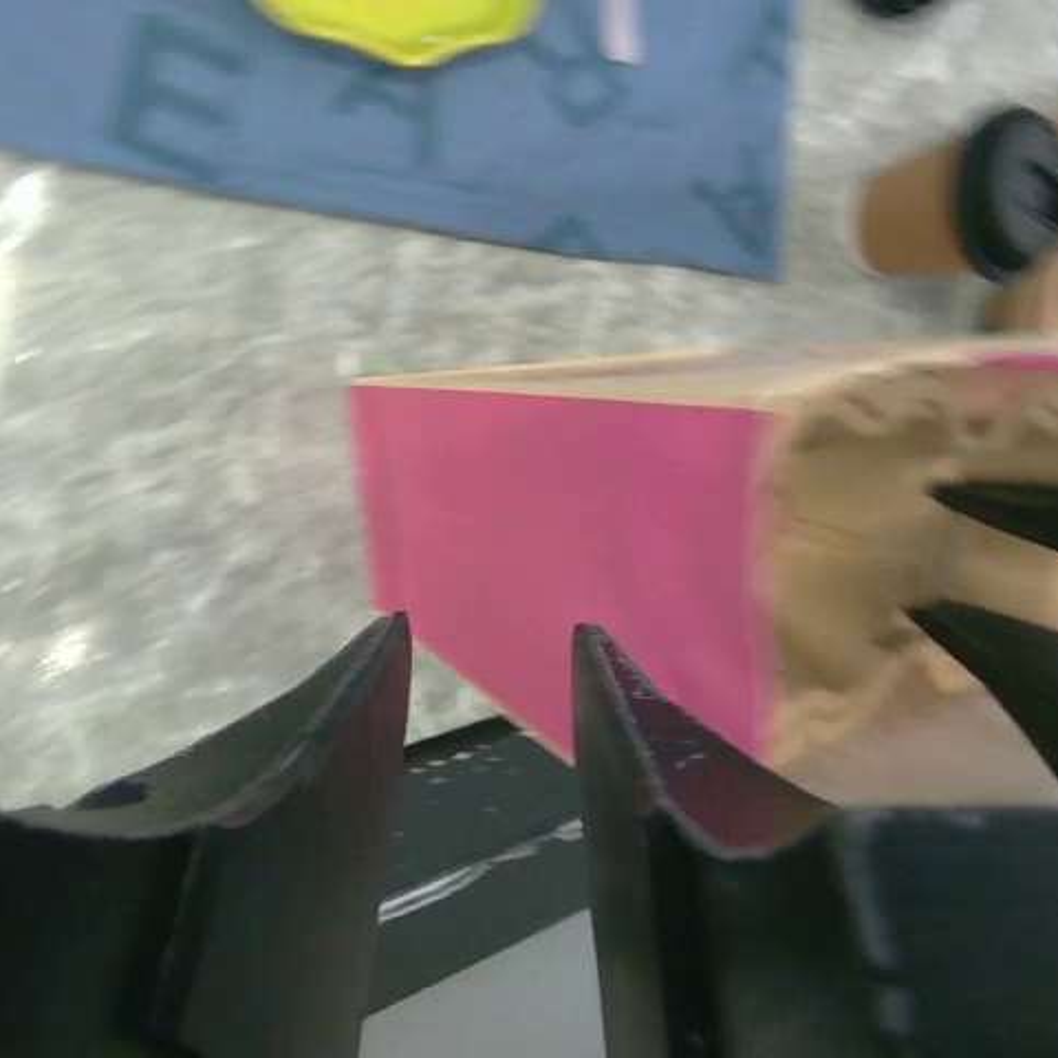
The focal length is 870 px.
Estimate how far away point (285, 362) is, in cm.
37.6
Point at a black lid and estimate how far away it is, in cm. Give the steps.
Position in the image: (1019, 192)
Endpoints: (1016, 109), (1016, 274)
Span in the image = 274 - 109 = 165 px
Actual span ≈ 8.1 cm
Depth = focal length · actual span / span in the image = 870 · 8.1 / 165 = 42.7 cm
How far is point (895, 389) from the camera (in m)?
0.204
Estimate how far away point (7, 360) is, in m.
0.327
